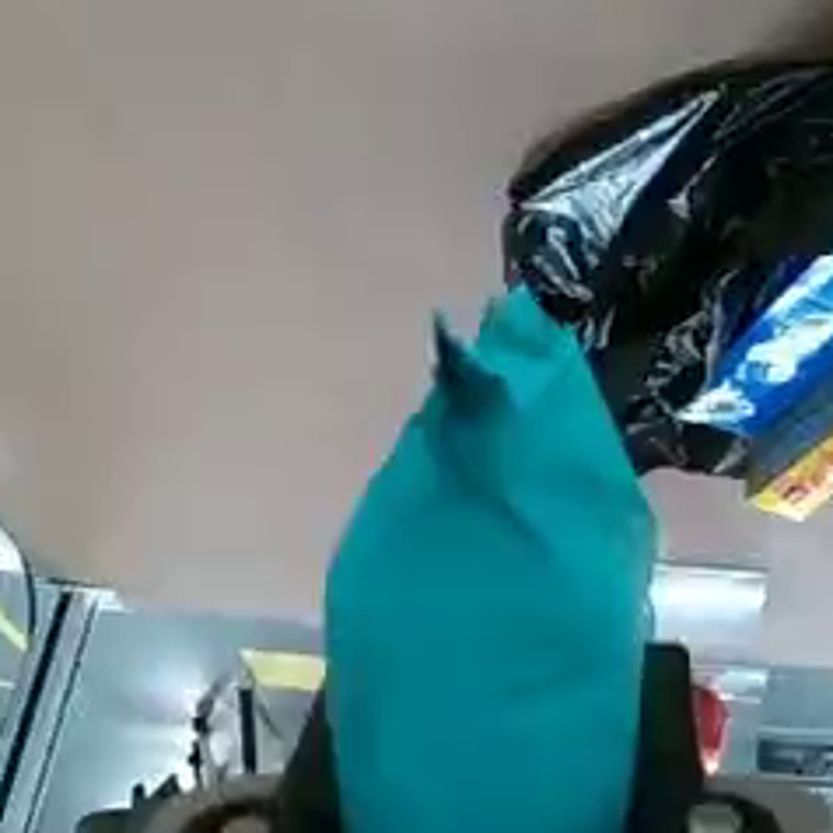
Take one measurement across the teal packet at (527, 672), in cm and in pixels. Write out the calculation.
Physical size ≈ 2.8 cm
Opposite edges: (326, 663), (637, 677)
Size in pixels = √((637 − 326)² + (677 − 663)²) = 311 px
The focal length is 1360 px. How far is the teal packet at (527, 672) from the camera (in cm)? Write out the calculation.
Distance from the camera = focal length × physical size / size in pixels = 1360 × 2.8 / 311 = 12.2 cm
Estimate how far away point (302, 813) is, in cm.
11.6
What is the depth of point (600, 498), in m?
0.13
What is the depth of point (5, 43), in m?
0.61
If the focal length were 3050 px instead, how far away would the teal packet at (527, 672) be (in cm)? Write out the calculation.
Distance from the camera = focal length × physical size / size in pixels = 3050 × 2.8 / 311 = 27.5 cm
